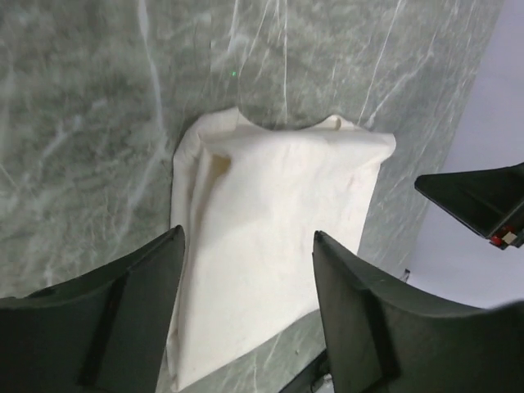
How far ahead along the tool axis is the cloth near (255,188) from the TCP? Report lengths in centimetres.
About 7.3 cm.

